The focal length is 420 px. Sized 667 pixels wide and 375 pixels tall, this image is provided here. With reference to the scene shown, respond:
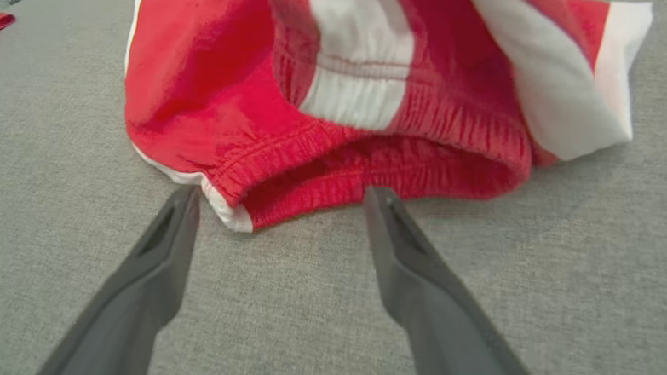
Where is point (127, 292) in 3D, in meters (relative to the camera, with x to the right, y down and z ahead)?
(-0.038, 0.020, 0.074)

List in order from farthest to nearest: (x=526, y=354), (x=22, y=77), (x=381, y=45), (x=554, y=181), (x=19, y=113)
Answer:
(x=22, y=77) → (x=19, y=113) → (x=554, y=181) → (x=526, y=354) → (x=381, y=45)

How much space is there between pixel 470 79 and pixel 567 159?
0.212ft

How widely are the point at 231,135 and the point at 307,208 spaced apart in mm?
55

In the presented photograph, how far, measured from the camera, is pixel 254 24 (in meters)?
0.21

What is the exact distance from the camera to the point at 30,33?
1.253 ft

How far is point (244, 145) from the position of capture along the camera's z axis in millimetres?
192

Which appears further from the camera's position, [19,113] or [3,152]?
[19,113]

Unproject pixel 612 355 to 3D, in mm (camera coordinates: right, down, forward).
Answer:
(87, 52, 146)

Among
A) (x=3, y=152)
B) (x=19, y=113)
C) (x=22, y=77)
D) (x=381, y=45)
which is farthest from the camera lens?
(x=22, y=77)

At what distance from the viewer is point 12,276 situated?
19.8 cm

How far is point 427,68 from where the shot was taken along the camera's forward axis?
4.54 inches

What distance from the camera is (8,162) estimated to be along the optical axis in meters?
0.25

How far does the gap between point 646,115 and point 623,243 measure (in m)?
0.07

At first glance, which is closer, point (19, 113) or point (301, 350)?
point (301, 350)

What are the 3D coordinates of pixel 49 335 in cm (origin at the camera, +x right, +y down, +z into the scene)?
(-13.0, 6.9, 17.8)

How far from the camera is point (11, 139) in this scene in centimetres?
26.2

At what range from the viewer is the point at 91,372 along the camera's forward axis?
0.06 m

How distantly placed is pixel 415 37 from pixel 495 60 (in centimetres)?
3.4

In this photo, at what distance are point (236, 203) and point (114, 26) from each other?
27.6 cm

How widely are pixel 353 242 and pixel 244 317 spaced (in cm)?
5.4

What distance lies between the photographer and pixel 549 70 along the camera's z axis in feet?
0.41

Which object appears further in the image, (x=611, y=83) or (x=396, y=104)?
(x=611, y=83)
